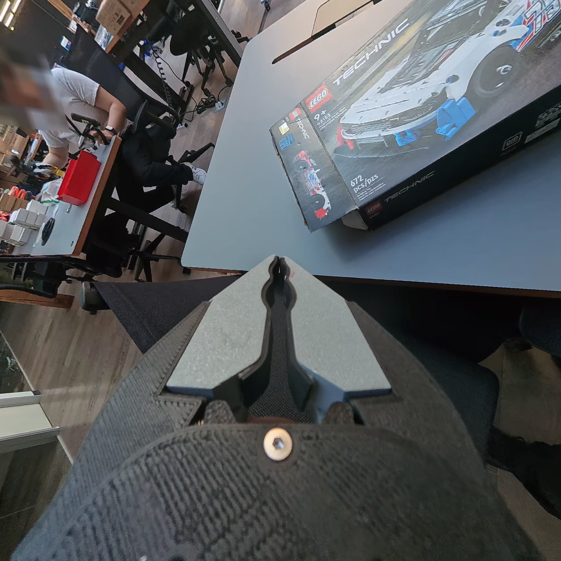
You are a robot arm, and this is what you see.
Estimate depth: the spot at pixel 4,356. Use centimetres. 461.0 cm.
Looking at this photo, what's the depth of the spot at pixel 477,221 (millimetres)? 286 mm.
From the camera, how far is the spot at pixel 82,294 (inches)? 12.2 in.
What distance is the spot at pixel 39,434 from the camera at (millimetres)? 2395 mm.
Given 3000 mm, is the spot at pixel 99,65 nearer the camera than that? Yes.
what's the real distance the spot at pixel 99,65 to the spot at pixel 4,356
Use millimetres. 5964 mm.
